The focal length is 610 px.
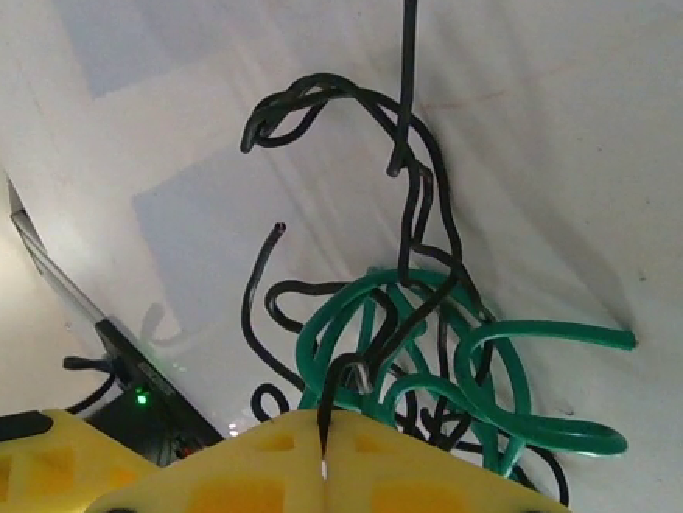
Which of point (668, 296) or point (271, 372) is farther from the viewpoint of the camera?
point (271, 372)

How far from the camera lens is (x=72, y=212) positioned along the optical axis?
37.8 centimetres

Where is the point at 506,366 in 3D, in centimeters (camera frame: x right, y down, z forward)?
(3.2, 2.1, 12.1)

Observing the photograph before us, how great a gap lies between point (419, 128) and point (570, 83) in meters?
0.03

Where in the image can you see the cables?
[447,364]

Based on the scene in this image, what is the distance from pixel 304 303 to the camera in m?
0.18

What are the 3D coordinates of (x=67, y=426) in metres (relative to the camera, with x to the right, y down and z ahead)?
(-0.064, 0.039, 0.141)

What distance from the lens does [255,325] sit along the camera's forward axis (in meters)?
0.22

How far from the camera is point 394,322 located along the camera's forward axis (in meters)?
0.13

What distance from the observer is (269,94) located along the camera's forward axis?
13.9cm

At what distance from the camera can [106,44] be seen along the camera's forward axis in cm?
19.7

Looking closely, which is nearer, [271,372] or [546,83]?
[546,83]

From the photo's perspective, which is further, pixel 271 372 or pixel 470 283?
pixel 271 372

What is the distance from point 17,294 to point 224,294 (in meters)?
0.53

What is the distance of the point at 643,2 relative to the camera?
7.0cm

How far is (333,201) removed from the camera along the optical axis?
0.14 meters

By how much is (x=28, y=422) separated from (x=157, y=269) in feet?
0.50

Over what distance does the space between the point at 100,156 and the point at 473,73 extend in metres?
0.22
